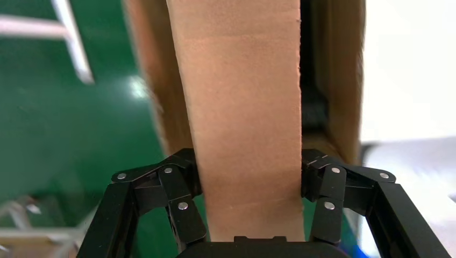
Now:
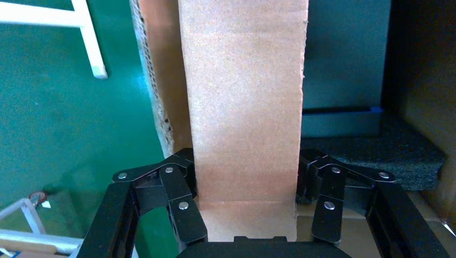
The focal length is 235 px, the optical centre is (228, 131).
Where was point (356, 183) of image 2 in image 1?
on the gripper
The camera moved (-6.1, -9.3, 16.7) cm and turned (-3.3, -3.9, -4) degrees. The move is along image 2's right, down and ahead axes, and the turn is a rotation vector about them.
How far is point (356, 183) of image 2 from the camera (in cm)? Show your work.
Same point in image 1: it moves with the camera, so can't triangulate
Estimated depth ≈ 11.5 cm
